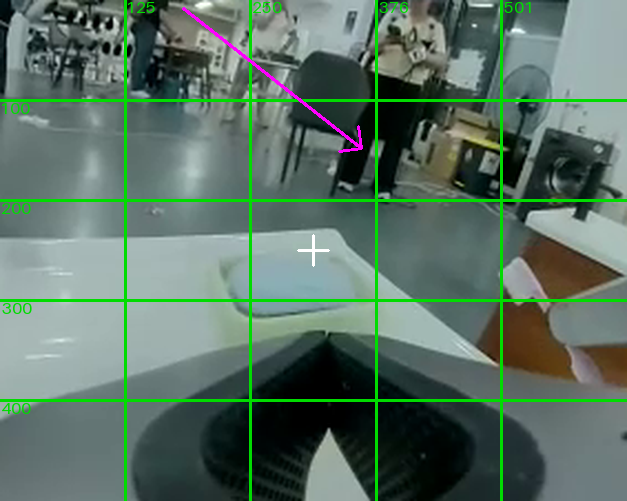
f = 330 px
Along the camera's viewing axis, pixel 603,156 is 1.99 m out.
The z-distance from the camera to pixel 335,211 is 1.80 m.
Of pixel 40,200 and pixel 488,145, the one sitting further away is pixel 488,145.
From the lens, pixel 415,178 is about 3.02 m away.
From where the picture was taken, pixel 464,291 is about 1.32 m away.
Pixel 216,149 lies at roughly 2.30 m from the camera.
